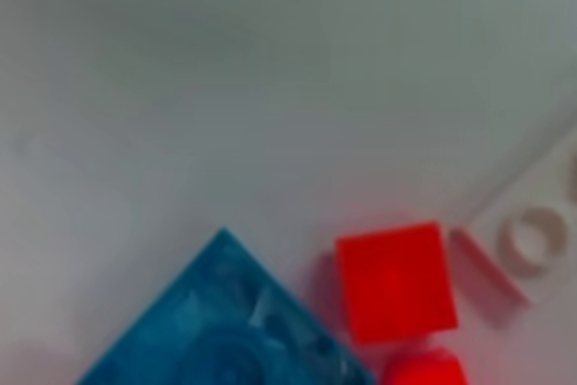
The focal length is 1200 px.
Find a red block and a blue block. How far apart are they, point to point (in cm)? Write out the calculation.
Red block: pixel (394, 275), depth ≈ 17.7 cm
Blue block: pixel (228, 384), depth ≈ 17.7 cm
Difference across the image ≈ 2.9 cm
Depth difference = 17.7 - 17.7 = 0.0 cm
Straight-line distance = √(difference across the image² + depth difference²) = √(2.9² + 0.0²) = 2.9 cm
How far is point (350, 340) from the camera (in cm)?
18.5
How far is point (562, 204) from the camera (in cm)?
18.1
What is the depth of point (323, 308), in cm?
18.6
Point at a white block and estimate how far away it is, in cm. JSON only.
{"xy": [558, 216], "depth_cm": 18.0}
